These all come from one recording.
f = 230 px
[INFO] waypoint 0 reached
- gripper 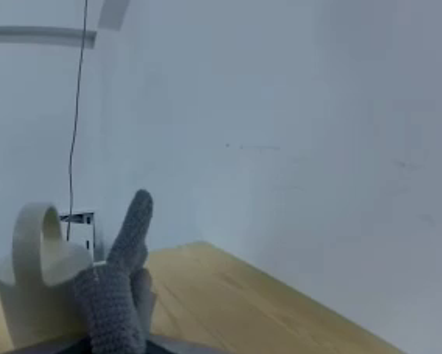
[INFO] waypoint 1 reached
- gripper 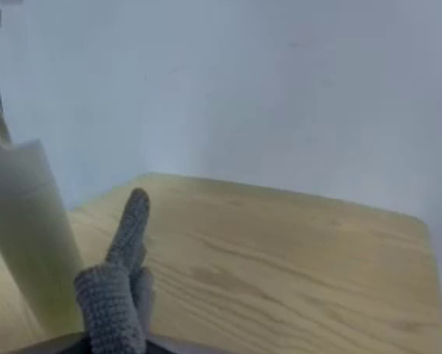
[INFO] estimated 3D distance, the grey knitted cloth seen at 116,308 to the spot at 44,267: 3.6 inches
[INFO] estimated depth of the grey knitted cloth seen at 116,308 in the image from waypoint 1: 2.8 inches
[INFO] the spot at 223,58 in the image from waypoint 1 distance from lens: 17.4 inches
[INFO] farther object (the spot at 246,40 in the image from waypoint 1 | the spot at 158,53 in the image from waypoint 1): the spot at 158,53 in the image from waypoint 1
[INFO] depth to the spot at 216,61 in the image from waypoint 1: 17.7 inches
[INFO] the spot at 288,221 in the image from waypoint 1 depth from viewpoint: 14.2 inches
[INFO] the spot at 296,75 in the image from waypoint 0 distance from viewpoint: 16.9 inches
